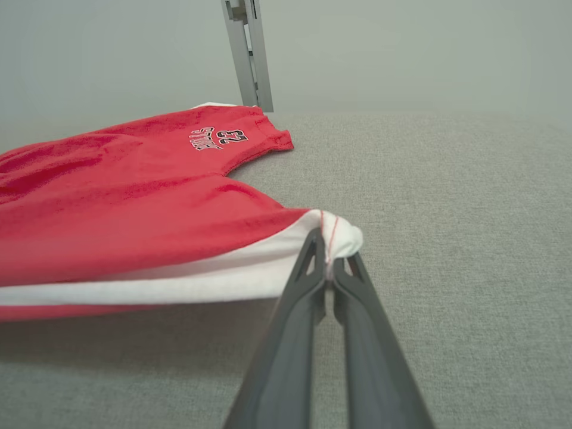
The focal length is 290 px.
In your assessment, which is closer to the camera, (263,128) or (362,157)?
(362,157)

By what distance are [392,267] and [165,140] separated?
0.884 feet

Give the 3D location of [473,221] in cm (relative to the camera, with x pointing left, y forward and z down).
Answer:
(-15.3, 22.4, 0.6)

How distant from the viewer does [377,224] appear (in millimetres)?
231

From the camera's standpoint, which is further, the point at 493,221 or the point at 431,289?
the point at 493,221

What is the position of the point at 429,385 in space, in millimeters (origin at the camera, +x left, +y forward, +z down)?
(-76, 148, 91)

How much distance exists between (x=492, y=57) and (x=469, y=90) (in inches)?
3.21

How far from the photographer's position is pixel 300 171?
0.297m

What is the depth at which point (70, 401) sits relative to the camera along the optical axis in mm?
172

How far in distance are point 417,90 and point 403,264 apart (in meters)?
0.635

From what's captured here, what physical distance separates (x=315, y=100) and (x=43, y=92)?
727 millimetres

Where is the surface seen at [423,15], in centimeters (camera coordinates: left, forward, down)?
(-29.2, 58.9, -42.7)

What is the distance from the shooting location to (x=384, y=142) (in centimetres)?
33.6

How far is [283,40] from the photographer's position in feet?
2.190

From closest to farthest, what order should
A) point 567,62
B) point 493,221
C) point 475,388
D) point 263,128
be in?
point 475,388 → point 493,221 → point 263,128 → point 567,62

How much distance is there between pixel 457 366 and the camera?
15.2 cm

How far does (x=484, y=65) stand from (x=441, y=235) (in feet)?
2.109

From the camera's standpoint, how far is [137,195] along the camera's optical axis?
24.1 centimetres

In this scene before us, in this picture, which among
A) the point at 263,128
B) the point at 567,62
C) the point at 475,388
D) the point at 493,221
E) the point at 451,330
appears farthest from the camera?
the point at 567,62

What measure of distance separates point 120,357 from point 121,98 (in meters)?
0.806

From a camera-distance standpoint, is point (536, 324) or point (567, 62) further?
point (567, 62)

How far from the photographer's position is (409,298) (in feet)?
0.598

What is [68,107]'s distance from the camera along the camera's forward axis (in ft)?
2.775
